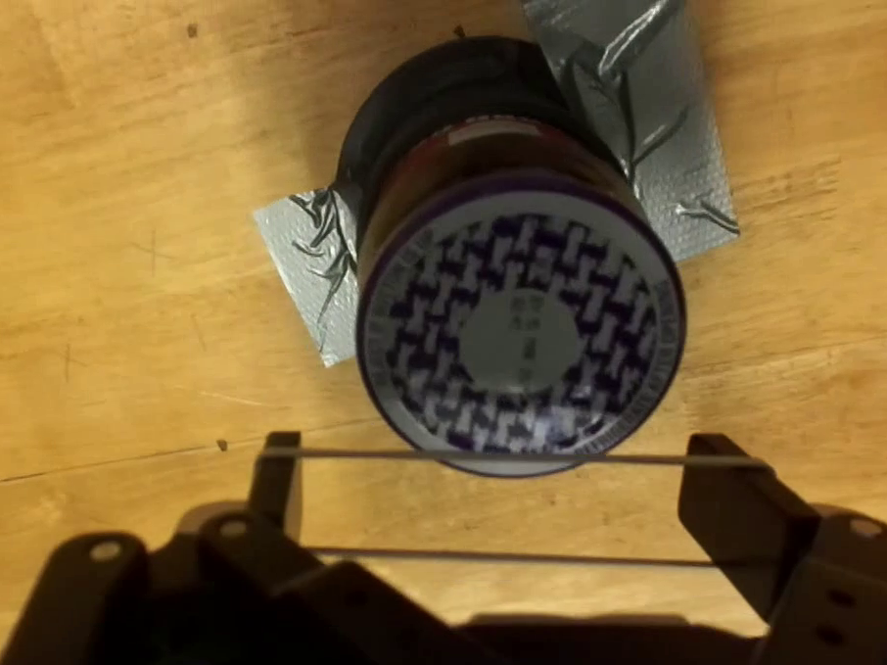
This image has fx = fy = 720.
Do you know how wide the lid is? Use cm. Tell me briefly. I'd estimate 6.4 cm.
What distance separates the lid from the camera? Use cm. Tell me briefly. 14.5 cm, roughly.
